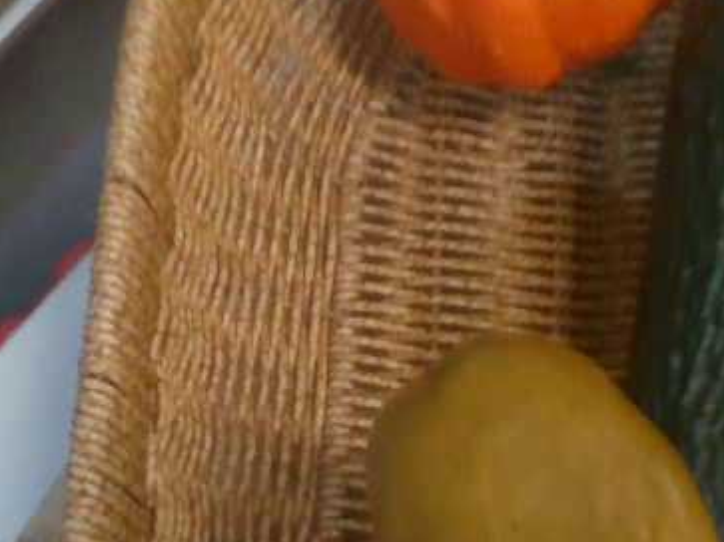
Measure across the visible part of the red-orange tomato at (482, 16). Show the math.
True size ≈ 6.4 cm
Opposite edges: (387, 16), (649, 16)
Apparent size = 649 - 387 = 262 px
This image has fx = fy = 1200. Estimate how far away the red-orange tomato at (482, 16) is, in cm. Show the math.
Distance from the camera = focal length * true size / apparent size = 1200 * 6.4 / 262 = 29.3 cm
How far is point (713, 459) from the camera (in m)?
0.25
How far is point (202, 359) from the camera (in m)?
0.30
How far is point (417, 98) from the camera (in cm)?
32.9
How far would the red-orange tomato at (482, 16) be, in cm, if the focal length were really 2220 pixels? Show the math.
Distance from the camera = focal length * true size / apparent size = 2220 * 6.4 / 262 = 54.2 cm
